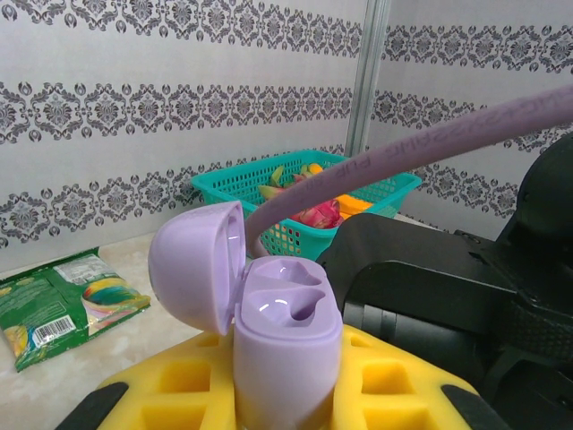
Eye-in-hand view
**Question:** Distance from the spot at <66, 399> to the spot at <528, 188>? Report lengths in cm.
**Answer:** 37.5 cm

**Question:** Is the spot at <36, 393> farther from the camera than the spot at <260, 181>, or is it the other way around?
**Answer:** the spot at <260, 181>

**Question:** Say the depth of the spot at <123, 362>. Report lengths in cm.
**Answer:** 34.9 cm

